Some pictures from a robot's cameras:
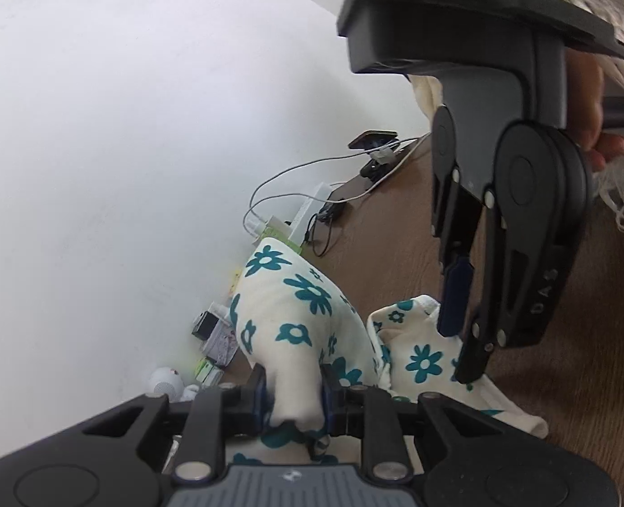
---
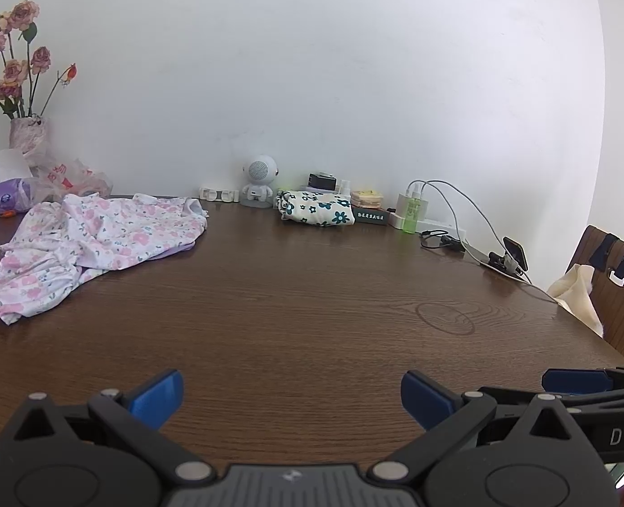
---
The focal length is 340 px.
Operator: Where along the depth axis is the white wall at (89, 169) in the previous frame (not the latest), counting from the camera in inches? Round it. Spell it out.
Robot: Twenty-six inches.
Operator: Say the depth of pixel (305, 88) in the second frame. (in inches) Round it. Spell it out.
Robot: Thirty-two inches.
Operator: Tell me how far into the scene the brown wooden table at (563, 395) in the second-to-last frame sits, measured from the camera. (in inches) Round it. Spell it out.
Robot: Five inches.
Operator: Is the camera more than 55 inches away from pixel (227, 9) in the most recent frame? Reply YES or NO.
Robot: NO.
